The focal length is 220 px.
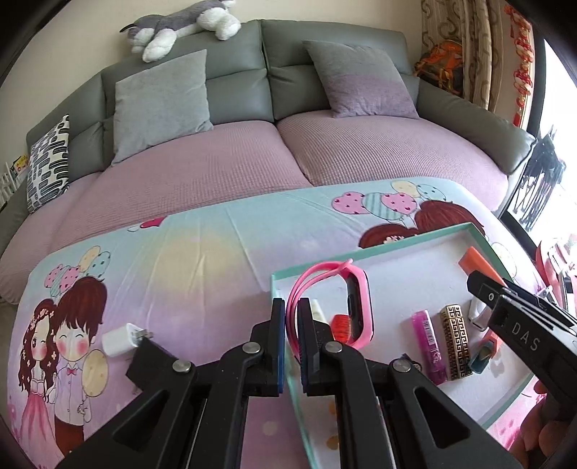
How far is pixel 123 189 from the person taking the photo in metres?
0.438

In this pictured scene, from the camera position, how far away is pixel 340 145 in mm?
479

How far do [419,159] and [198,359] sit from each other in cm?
58.5

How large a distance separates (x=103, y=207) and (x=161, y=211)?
218 mm

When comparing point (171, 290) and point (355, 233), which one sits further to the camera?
point (355, 233)

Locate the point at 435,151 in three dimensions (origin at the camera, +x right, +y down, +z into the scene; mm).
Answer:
(409, -269, 471)

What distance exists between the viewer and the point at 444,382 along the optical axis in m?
0.143

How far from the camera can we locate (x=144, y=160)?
52.6 centimetres

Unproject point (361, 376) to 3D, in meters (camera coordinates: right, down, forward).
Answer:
(0.023, 0.040, 0.058)

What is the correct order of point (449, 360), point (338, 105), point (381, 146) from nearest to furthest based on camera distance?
point (449, 360) < point (381, 146) < point (338, 105)

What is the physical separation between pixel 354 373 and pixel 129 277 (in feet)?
1.011

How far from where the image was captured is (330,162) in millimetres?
450

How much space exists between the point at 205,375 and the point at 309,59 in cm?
102.8

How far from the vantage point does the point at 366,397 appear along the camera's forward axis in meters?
0.049

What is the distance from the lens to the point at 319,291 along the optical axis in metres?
0.225

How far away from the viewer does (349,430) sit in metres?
0.039

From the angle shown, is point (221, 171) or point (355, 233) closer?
point (355, 233)

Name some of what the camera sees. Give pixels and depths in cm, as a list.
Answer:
- pink watch (352, 307): 11.8 cm
- white charger (119, 339): 16.0 cm
